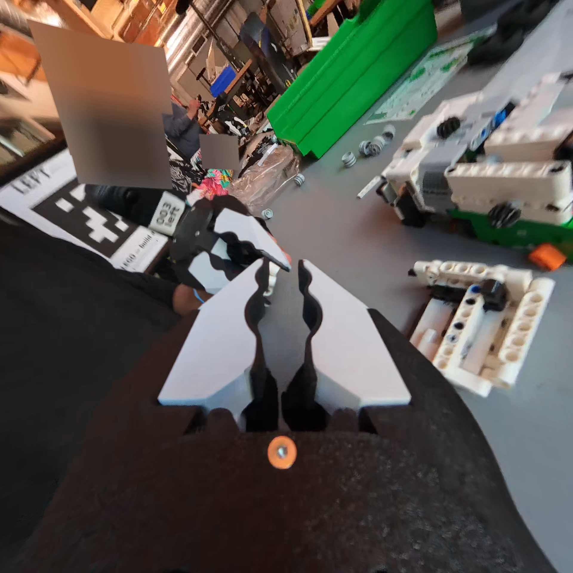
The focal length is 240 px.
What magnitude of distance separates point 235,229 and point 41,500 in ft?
0.83

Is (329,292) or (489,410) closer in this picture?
(329,292)

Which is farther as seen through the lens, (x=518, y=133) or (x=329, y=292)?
(x=518, y=133)

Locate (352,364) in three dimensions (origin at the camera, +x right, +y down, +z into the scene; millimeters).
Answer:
(20, 24, 73)

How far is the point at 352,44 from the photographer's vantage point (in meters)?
0.38

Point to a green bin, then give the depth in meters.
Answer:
(350, 77), 0.400 meters

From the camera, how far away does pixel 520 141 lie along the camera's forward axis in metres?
0.13

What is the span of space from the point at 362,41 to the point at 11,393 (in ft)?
2.00

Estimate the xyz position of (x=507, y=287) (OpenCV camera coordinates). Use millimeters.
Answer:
(118, 1, 129)

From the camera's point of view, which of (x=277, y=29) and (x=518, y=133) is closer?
(x=518, y=133)

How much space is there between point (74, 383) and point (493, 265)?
14.23 inches

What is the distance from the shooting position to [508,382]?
11.0 centimetres

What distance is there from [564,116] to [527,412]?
15.0 cm

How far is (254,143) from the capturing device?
1.22 meters

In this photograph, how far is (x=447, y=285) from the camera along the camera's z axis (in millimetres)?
159

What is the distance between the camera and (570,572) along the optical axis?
0.290ft

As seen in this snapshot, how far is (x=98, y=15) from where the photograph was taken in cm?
399.9

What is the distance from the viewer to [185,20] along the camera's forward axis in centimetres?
459.1
